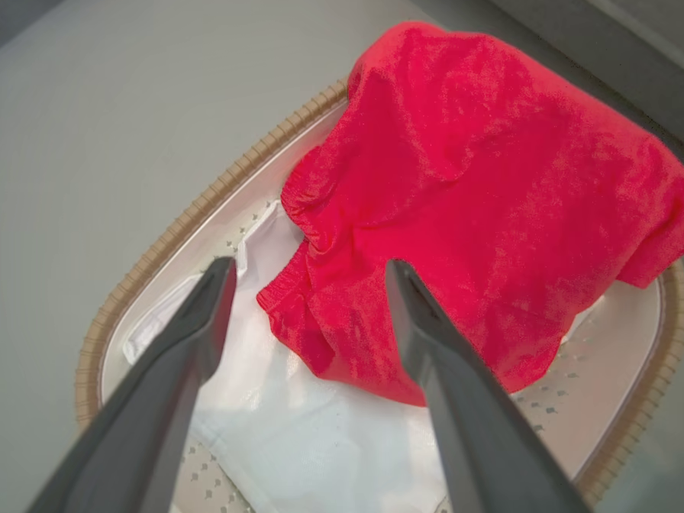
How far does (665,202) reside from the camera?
19.6cm

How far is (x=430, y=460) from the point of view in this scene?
0.241m

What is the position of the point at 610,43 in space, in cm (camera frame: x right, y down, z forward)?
(22.5, -17.9, 33.2)

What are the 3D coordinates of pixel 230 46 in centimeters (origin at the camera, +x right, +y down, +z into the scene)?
(-12.6, -23.8, 41.6)

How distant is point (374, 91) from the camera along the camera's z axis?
21.6 centimetres

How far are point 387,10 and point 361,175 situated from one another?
0.304 meters

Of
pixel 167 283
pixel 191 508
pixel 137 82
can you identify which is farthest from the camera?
pixel 137 82

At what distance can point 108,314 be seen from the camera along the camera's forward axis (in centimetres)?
19.7

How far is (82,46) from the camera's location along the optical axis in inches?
16.00

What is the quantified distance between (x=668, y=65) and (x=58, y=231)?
1.866 ft

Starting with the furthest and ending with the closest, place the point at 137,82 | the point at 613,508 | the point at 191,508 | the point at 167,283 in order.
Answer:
the point at 137,82, the point at 613,508, the point at 167,283, the point at 191,508

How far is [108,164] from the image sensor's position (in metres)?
0.376

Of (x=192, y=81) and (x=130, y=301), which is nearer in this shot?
(x=130, y=301)

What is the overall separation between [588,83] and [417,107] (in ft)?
0.921

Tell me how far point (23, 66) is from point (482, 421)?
58.0 cm

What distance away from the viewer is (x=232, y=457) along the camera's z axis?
0.250 metres

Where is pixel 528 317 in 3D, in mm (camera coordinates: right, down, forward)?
(108, 36, 224)

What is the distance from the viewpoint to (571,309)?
0.706ft

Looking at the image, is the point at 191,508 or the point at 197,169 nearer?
the point at 191,508

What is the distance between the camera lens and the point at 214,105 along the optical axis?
0.399m

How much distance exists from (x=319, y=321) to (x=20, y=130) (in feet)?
1.378

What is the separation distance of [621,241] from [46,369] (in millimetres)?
467
